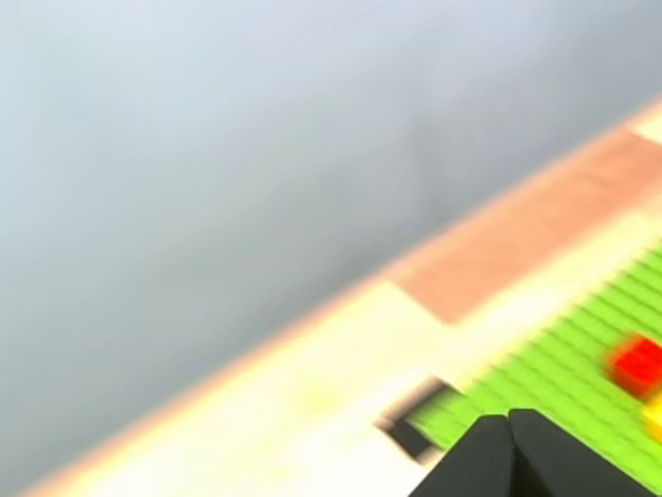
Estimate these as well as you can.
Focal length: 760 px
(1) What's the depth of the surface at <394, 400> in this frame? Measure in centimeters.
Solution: It's about 50.4 centimeters away.
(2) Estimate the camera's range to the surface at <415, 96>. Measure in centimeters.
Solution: Depth: 122.1 centimeters.
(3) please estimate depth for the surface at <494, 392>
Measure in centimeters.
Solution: Depth: 48.3 centimeters.
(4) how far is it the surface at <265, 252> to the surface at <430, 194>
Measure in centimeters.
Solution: That's roughly 32.2 centimeters.
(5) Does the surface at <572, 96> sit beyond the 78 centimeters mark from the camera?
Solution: Yes.
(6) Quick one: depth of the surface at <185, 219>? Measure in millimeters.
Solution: It's 1087 millimeters away.
